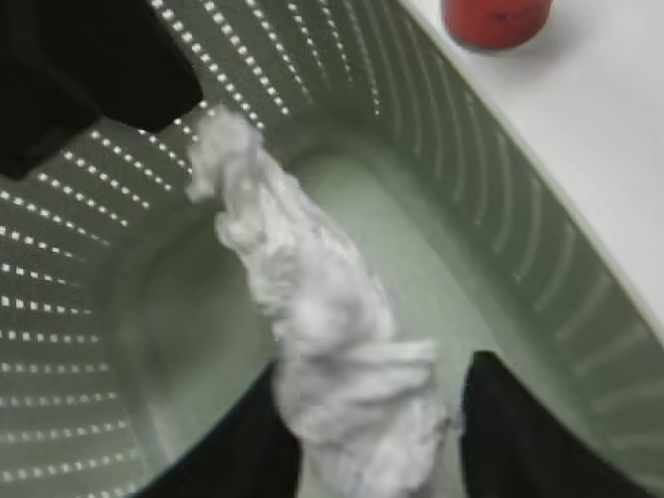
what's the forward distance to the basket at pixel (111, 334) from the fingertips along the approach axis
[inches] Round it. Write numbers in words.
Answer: six inches
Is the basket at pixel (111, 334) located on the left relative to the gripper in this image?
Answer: yes
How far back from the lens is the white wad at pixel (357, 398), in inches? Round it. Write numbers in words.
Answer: four inches
